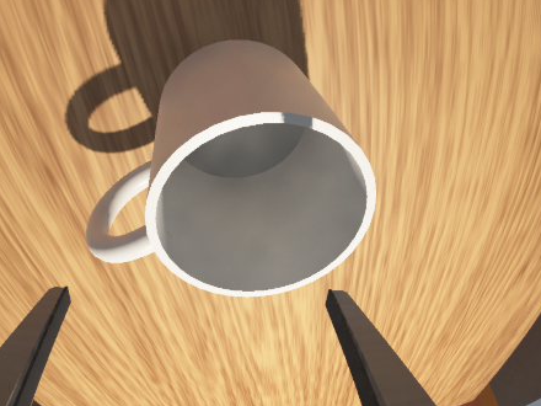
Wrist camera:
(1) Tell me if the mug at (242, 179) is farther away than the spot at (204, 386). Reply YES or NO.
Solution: NO
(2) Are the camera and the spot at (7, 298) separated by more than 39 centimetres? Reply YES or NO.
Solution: NO
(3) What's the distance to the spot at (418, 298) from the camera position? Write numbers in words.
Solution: thirty centimetres
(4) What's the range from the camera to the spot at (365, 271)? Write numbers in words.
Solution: twenty-six centimetres
